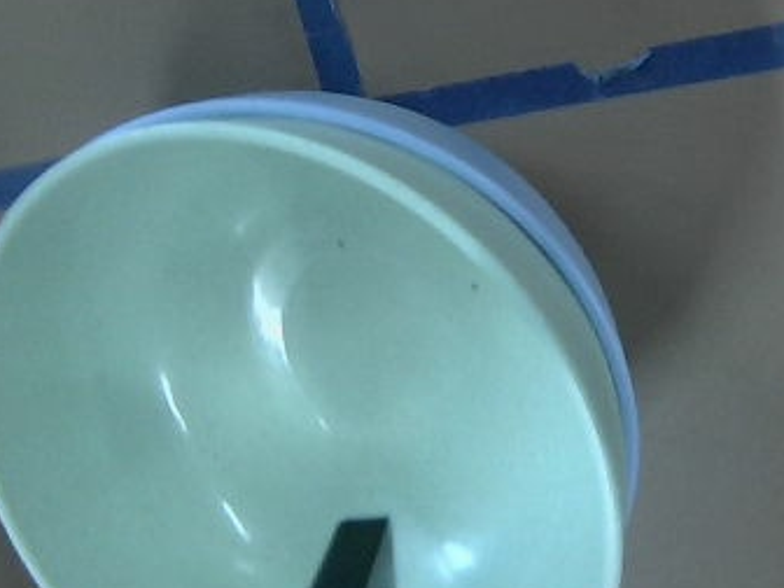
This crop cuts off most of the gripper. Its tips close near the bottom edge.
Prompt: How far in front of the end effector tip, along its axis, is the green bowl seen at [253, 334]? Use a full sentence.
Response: Ignoring sideways offset, the green bowl seen at [253, 334] is ahead of the fingertips along the gripper's axis by 4.2 inches.

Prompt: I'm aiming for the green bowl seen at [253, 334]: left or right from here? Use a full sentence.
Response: From the hand's current position, the green bowl seen at [253, 334] is to the left.

